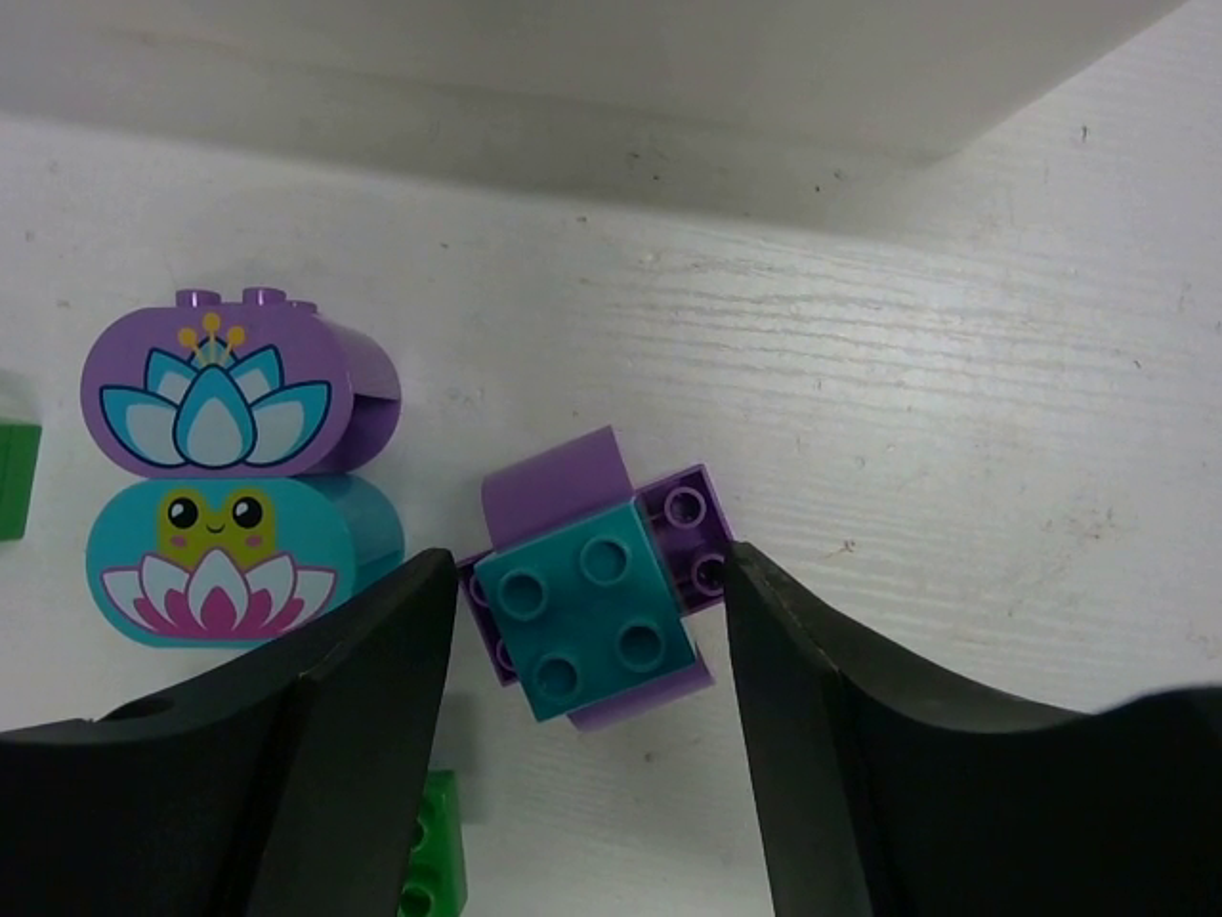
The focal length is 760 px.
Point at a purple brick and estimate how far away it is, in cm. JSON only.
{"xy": [680, 507], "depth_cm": 17.2}
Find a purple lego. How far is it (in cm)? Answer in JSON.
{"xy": [205, 386], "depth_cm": 16.5}
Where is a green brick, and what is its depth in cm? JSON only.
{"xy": [20, 438], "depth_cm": 19.5}
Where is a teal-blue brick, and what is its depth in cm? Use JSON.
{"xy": [583, 602], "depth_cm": 13.4}
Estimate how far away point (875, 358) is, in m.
0.188
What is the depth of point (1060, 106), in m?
0.183
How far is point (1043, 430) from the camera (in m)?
0.186
